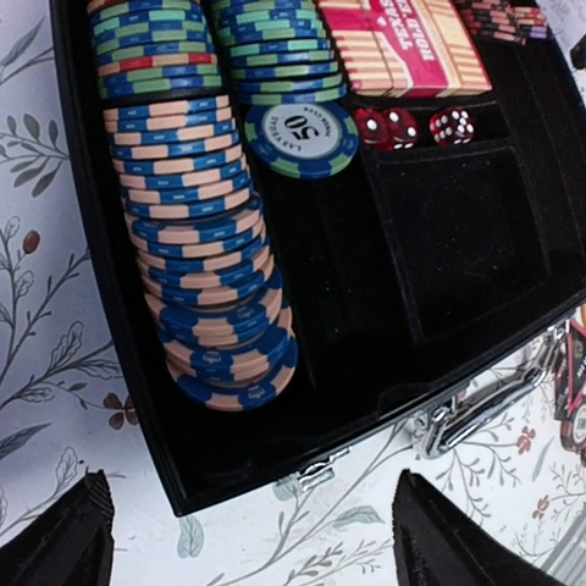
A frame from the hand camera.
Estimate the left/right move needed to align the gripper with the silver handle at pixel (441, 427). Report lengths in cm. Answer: For the silver handle at pixel (441, 427): 8.7cm to the right.
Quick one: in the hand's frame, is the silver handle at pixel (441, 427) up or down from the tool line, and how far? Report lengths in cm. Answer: The TCP, moving up or down in the end effector's frame to center on the silver handle at pixel (441, 427), needs to go 4.5cm down.
